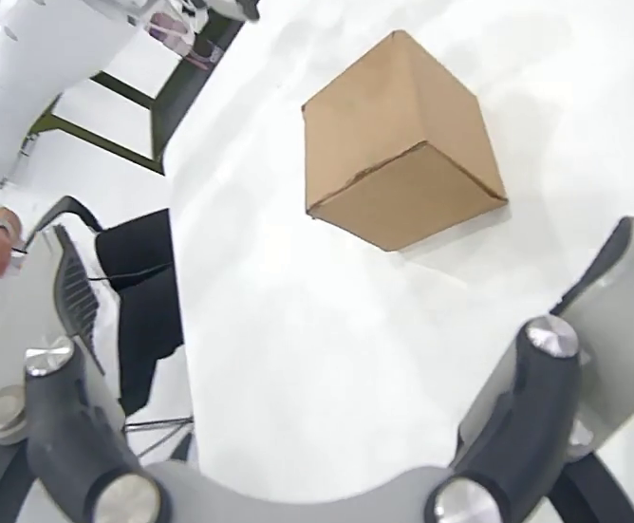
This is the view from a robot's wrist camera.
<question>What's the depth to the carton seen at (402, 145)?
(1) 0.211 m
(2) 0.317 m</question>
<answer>(1) 0.211 m</answer>
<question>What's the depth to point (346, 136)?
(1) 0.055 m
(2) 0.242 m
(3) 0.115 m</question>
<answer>(2) 0.242 m</answer>
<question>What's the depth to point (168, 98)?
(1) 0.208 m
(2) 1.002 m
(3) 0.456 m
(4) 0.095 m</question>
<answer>(2) 1.002 m</answer>
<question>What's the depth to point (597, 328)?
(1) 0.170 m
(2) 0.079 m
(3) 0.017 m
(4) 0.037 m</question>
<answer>(2) 0.079 m</answer>
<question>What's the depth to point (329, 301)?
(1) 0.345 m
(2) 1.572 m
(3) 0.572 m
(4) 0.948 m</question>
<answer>(1) 0.345 m</answer>
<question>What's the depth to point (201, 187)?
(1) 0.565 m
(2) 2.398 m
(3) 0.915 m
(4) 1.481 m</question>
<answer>(1) 0.565 m</answer>
